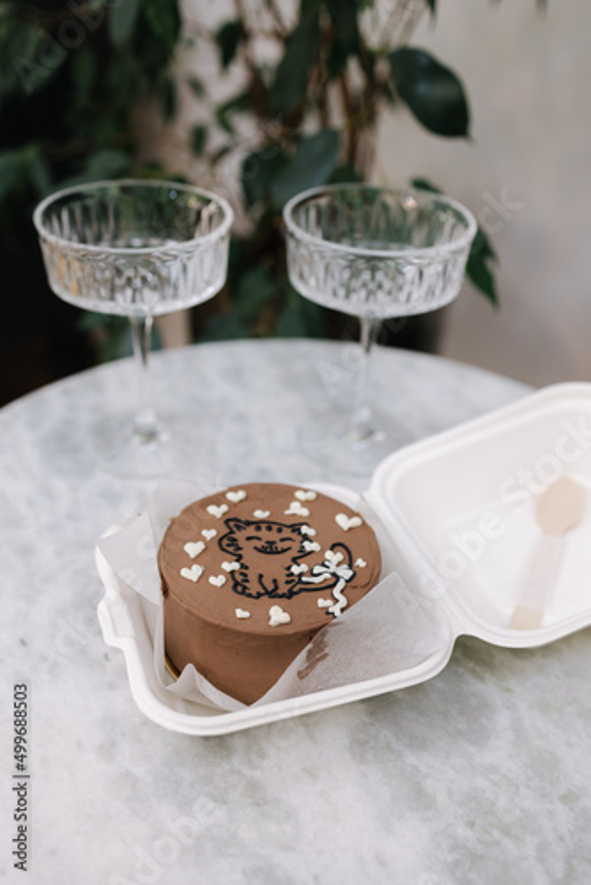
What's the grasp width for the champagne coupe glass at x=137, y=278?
0.097 m.
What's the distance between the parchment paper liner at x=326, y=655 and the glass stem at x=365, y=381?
0.247 m.
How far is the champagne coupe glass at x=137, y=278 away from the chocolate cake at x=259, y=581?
0.201 m.
